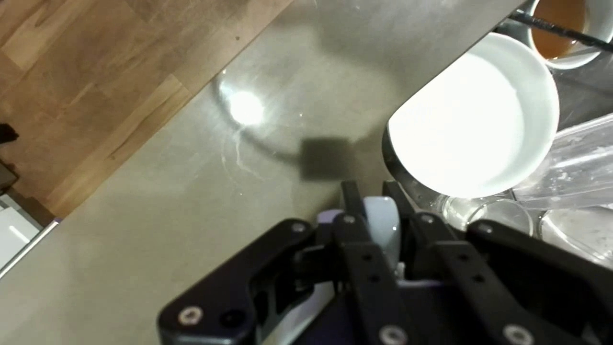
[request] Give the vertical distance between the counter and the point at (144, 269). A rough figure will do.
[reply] 0cm
